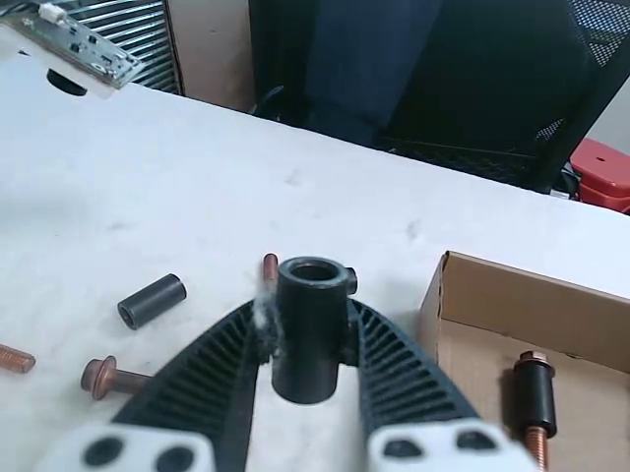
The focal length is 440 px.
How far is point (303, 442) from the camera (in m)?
0.211
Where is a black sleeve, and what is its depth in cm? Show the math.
Pixel: (309, 316)
Endpoints: (303, 403), (318, 257)
Size in the image = √((318 − 303)² + (403 − 257)²) = 147 px
True size ≈ 4.1 cm
Depth = focal length × true size ÷ size in the image = 440 × 4.1 ÷ 147 = 12.3 cm
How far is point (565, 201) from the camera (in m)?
0.444
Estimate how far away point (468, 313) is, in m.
0.282
